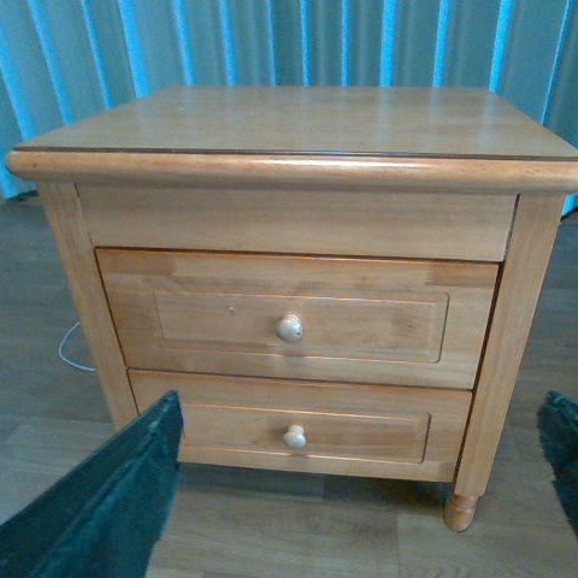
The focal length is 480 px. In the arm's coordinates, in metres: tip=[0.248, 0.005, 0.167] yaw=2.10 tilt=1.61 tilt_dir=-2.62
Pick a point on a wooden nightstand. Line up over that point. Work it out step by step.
Wooden nightstand: at (300, 181)
Going straight down, the gripper lands: below the picture
Error right in the picture ≈ -0.019 m
Error up in the picture ≈ 0.303 m
Picture right, in the arm's axes = (cos(yaw), sin(yaw)) = (cos(2.10), sin(2.10)) = (-0.505, 0.863)
Picture up, in the arm's axes = (-sin(yaw), cos(yaw)) = (-0.863, -0.505)
Move = error right · picture right + error up · picture up = -0.019 · (-0.505, 0.863) + 0.303 · (-0.863, -0.505) = (-0.252, -0.169) m
New position = tip + move = (0.248, 0.005) + (-0.252, -0.169) = (-0.004, -0.164) m
Length of the move = √((-0.252)² + (-0.169)²) = 0.303 m
Lined up before moving (within 0.02 m)? 0.303 ≥ 0.02, so no
